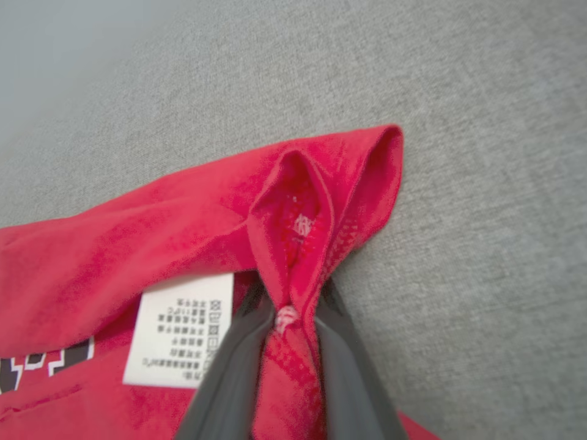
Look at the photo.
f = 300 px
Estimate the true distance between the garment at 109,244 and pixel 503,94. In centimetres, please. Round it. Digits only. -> 14
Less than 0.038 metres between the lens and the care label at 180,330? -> no
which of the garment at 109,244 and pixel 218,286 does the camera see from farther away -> garment at 109,244
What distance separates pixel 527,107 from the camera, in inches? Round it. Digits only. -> 3
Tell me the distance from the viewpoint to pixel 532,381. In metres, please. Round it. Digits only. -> 0.06
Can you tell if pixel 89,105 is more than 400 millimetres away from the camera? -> no
